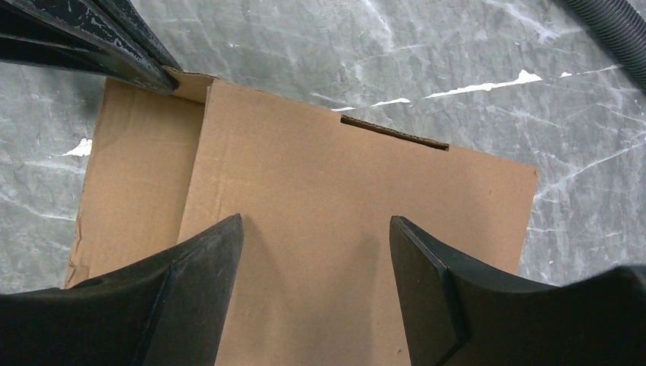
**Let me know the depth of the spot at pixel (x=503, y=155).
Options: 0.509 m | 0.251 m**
0.251 m

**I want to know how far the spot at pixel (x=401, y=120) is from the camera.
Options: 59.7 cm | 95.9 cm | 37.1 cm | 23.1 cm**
23.1 cm

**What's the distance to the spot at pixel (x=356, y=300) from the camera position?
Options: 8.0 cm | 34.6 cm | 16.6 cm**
16.6 cm

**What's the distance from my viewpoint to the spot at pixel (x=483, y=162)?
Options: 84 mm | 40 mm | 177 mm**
177 mm

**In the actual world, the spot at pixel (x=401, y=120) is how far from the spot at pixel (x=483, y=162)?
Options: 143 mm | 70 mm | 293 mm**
70 mm

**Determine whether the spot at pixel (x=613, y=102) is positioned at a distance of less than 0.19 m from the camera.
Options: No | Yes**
No

